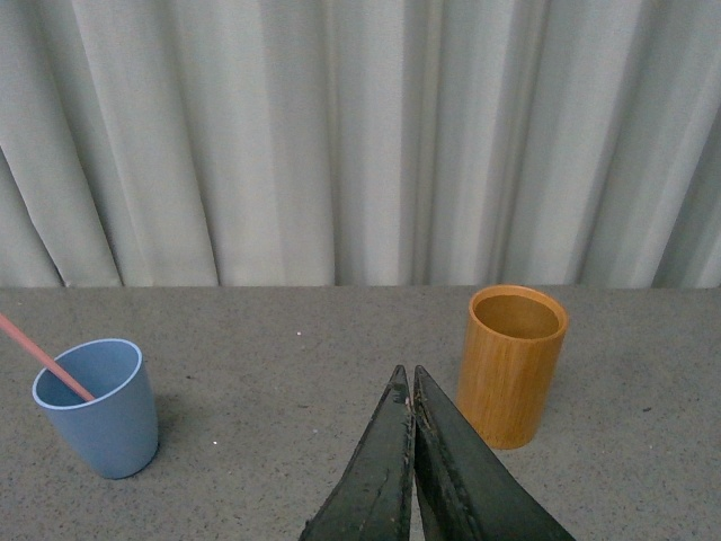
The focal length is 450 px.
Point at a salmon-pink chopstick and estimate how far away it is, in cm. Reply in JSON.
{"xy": [6, 324], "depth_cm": 33.0}
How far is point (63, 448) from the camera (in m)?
0.413
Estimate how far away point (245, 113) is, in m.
0.530
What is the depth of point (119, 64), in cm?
48.3
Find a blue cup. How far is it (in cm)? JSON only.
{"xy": [110, 428], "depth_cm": 34.4}
